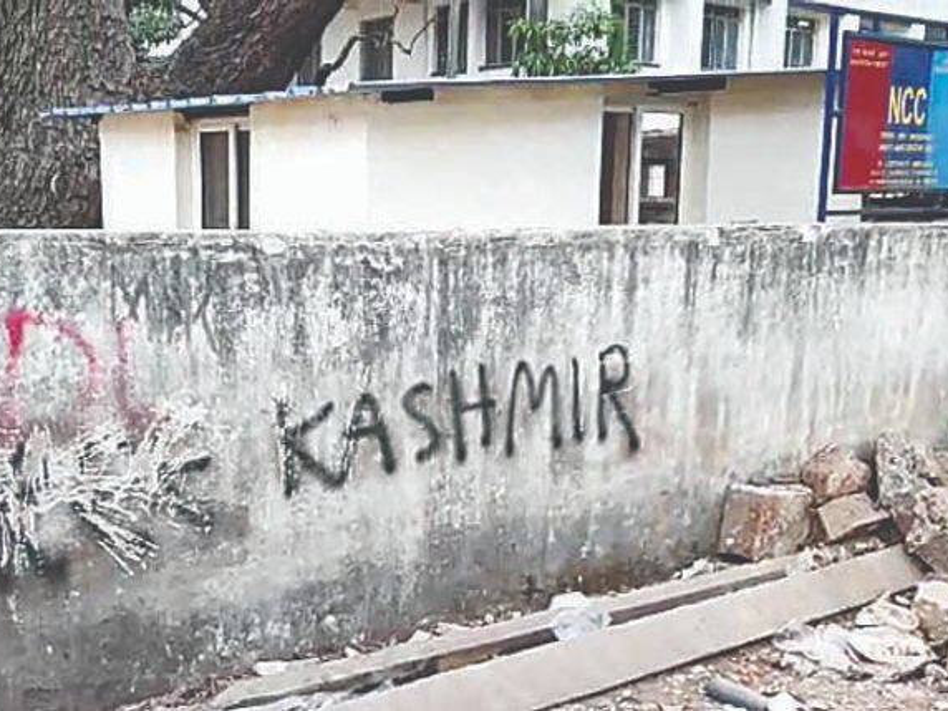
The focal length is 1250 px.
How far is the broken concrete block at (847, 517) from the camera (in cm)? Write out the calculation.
Endpoints: (822, 535), (887, 513)
True size: about 30.3 cm
Size in pixels = sqrt((887 - 822)^2 + (535 - 513)^2) = 69 px
Distance from the camera = focal length * true size / size in pixels = 1250 * 30.3 / 69 = 548.9 cm
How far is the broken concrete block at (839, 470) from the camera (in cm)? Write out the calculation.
Endpoints: (800, 481), (866, 462)
True size: about 31.4 cm
Size in pixels = sqrt((866 - 800)^2 + (481 - 462)^2) = 69 px
Distance from the camera = focal length * true size / size in pixels = 1250 * 31.4 / 69 = 568.8 cm
